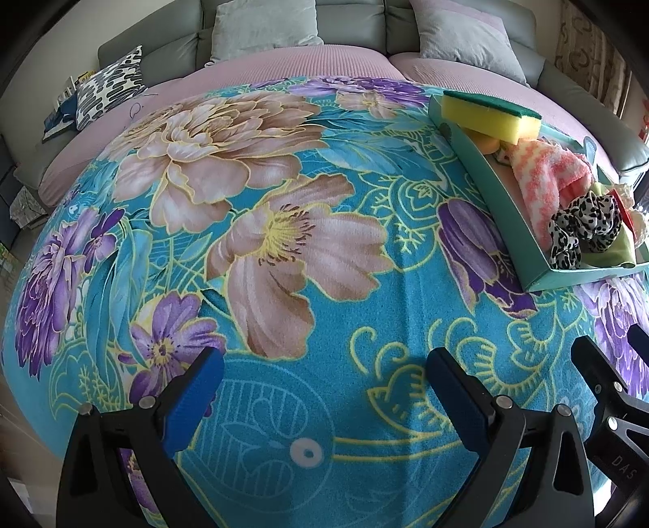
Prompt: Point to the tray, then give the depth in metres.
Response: x=499, y=195, 0.137 metres

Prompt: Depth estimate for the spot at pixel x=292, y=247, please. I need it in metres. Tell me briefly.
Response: I'd estimate 0.147 metres.

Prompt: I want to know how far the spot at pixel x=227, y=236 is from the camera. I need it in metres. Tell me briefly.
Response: It's roughly 0.155 metres from the lens.

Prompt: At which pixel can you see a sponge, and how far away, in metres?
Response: x=491, y=115, 0.126 metres

